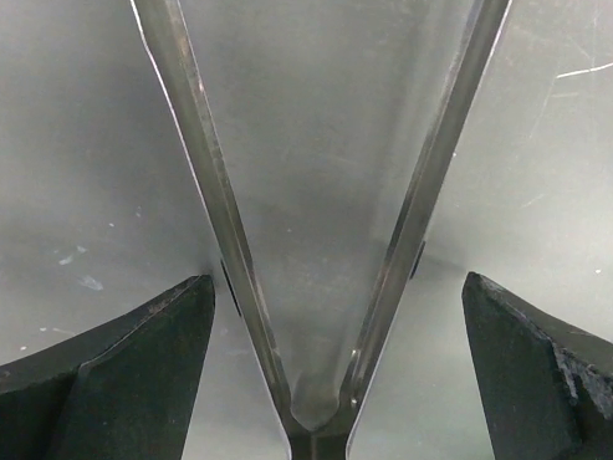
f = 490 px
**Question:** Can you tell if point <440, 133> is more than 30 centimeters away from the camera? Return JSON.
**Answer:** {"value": false}

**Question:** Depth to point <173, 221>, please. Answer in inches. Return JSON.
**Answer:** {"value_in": 5.7}

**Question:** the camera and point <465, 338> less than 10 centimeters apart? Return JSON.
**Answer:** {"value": false}

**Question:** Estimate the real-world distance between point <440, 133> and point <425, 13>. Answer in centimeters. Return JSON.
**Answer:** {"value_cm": 3.1}

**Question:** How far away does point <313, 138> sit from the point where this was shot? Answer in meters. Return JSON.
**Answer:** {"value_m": 0.130}

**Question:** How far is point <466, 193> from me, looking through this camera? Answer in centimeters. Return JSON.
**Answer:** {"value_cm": 13.8}

